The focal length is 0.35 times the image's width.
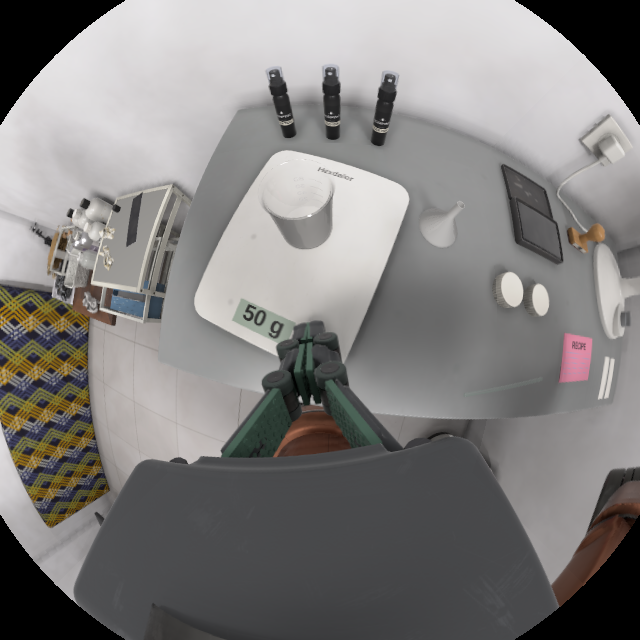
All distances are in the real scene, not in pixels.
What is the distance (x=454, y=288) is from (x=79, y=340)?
214.1 centimetres

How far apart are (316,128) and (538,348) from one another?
0.431 m

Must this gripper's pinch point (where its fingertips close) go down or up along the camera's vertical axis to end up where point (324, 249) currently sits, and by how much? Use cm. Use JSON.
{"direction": "up", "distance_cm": 8.6}

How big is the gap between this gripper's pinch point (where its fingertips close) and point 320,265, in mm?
80

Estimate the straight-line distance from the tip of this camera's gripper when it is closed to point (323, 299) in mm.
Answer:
53

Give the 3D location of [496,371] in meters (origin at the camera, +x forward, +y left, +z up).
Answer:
(0.207, -0.211, -0.062)

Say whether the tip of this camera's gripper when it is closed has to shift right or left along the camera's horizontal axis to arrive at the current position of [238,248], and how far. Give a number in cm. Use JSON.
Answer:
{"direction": "left", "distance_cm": 7.7}

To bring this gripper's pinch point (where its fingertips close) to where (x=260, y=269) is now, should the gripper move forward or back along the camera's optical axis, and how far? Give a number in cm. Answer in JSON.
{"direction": "forward", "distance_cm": 4.1}

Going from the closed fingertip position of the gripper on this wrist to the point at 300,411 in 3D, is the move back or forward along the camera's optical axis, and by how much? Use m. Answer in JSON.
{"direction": "back", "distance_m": 0.055}

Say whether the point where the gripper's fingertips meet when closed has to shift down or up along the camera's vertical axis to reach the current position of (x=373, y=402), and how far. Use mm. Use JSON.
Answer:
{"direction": "down", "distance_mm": 66}

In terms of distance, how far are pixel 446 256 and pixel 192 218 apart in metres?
0.312

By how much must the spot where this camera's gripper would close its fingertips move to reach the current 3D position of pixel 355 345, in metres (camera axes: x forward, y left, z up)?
(0.050, -0.042, -0.006)

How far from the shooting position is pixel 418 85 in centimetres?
16.4

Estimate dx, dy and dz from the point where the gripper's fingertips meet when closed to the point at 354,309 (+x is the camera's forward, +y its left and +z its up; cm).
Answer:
(3.4, -3.8, 2.8)

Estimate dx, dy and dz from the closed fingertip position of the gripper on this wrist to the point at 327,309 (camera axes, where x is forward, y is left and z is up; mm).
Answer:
(36, -14, 28)

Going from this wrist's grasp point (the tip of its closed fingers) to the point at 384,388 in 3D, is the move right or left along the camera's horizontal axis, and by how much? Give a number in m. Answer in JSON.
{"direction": "right", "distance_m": 0.073}

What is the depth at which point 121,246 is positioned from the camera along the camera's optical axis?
57.4cm

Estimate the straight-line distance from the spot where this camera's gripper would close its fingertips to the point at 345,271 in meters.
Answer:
0.079

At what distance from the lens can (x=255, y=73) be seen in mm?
174

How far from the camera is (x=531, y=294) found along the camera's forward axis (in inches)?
7.55
